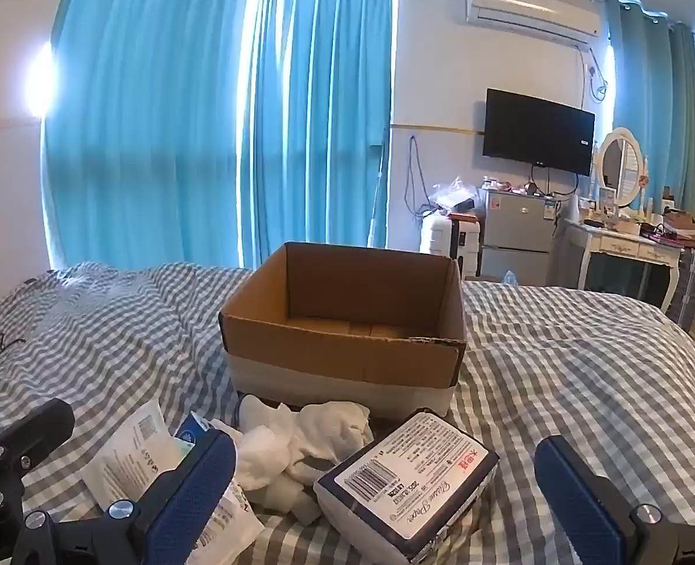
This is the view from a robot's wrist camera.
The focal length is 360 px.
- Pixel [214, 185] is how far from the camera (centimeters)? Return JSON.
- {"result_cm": 187.2}
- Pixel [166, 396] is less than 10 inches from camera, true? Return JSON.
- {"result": false}
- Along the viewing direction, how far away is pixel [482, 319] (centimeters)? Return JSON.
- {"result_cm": 49.3}
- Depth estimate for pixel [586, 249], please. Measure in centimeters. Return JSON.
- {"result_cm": 161.3}
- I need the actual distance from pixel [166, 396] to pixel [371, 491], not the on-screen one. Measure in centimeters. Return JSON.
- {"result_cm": 26.3}
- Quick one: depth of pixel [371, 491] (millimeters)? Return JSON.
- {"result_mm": 200}
